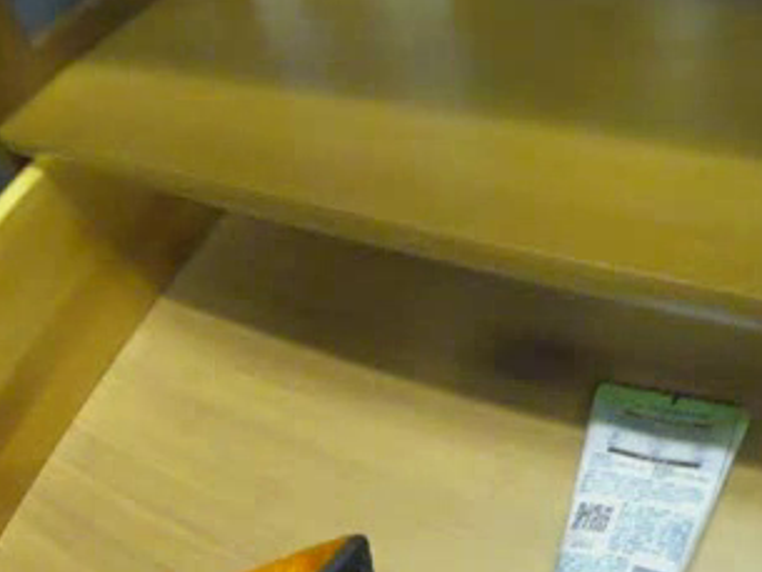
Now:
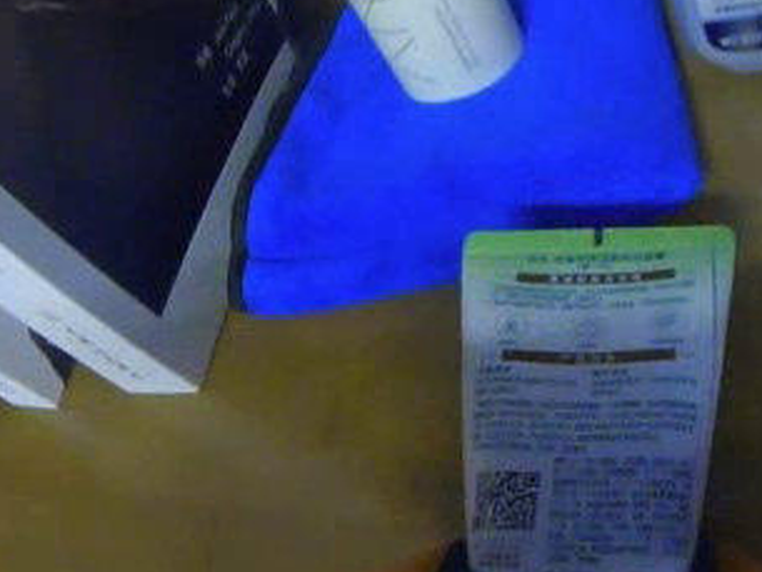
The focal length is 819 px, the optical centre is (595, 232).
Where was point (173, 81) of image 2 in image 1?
out of view
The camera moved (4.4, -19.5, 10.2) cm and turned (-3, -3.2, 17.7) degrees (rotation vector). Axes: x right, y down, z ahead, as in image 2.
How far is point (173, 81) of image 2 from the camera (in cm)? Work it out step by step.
In image 1: out of view, so can't triangulate
Depth by eye ≈ 26.7 cm
